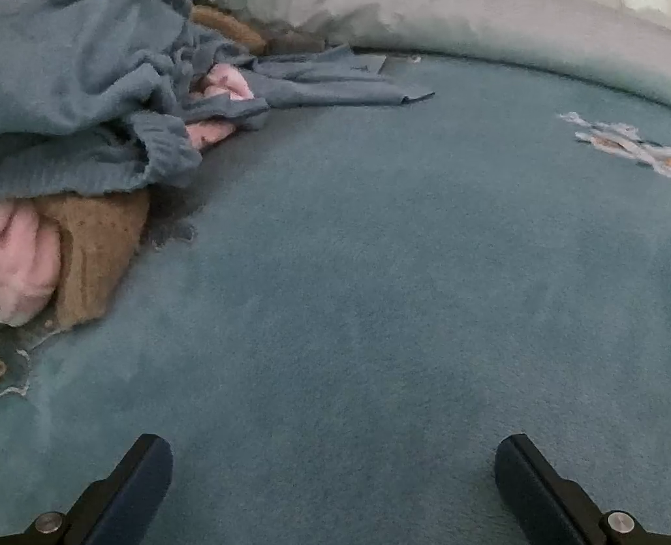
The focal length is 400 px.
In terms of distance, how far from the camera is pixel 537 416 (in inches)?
4.31

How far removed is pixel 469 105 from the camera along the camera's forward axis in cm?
31.2

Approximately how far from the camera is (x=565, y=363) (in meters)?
0.122

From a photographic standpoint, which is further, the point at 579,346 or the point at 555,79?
the point at 555,79

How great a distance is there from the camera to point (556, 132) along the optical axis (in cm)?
26.8

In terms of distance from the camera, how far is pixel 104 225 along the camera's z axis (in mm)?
188

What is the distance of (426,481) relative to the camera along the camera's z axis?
10.0 cm

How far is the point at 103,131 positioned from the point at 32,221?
0.221 ft

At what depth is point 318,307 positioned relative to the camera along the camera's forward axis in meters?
0.158

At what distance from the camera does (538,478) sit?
0.252ft

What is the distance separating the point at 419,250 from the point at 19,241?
209mm

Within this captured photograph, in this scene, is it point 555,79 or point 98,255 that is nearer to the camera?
point 98,255

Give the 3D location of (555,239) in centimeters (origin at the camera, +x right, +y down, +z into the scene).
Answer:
(10.6, -1.9, 17.2)

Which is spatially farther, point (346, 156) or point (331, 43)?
point (331, 43)

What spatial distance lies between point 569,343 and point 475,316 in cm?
3.8

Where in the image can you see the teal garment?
[59, 92]

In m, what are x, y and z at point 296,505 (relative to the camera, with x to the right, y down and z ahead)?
(-0.011, 0.066, 0.100)

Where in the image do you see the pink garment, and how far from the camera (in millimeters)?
(6,255), 162 millimeters

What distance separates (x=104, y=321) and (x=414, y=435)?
0.153 meters
